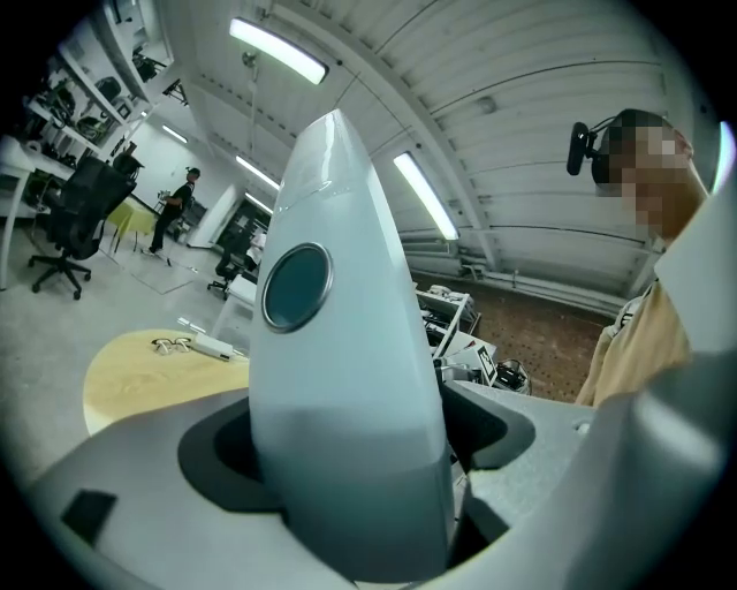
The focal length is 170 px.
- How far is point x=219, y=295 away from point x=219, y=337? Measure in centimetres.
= 249.4
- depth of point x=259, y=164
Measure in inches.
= 126.8
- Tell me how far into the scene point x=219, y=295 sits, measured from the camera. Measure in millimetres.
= 2651
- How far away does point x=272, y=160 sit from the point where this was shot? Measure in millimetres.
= 2913
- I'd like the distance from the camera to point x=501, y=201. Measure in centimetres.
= 153.9
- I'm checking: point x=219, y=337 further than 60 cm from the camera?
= Yes
